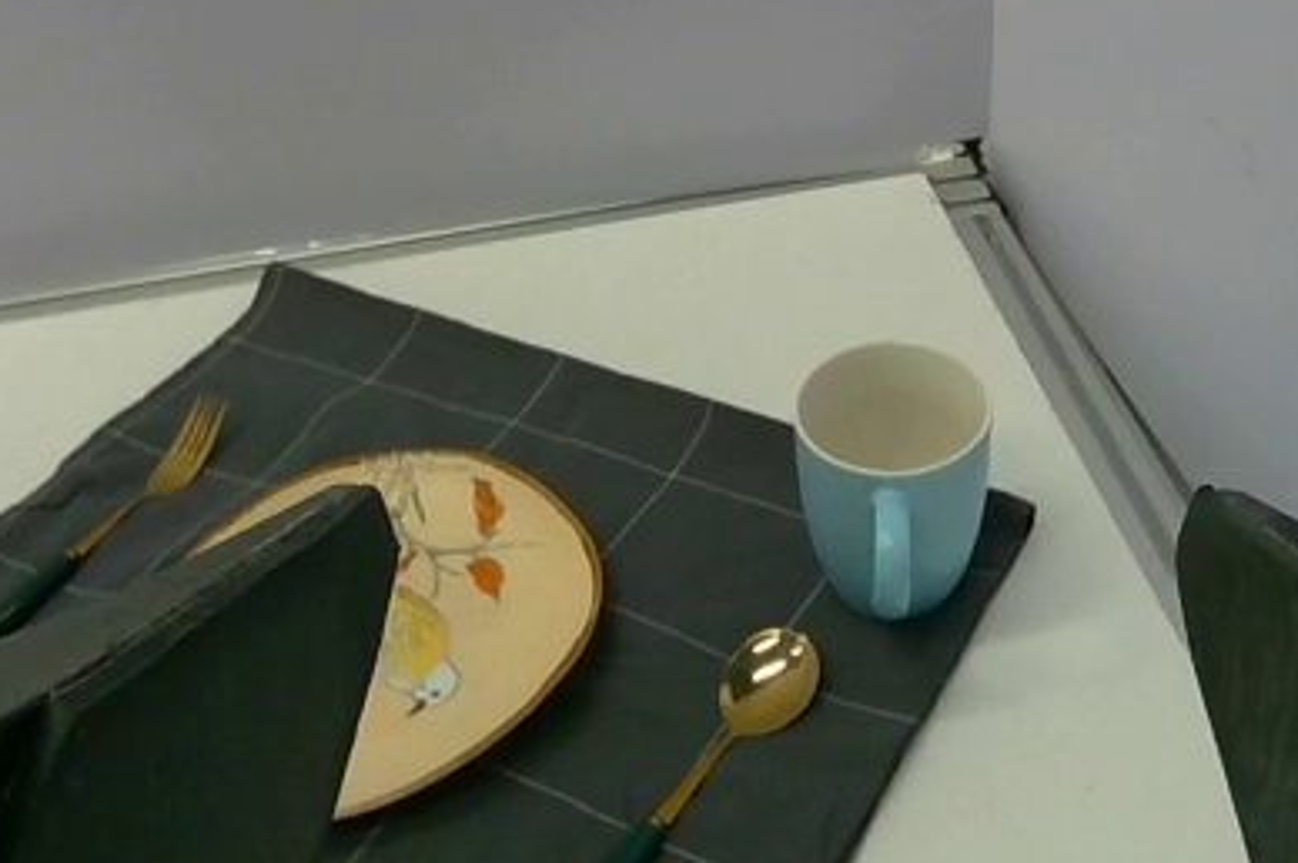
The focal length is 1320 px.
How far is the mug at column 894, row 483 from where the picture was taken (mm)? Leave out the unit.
511
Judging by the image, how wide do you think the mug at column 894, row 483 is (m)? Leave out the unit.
0.074
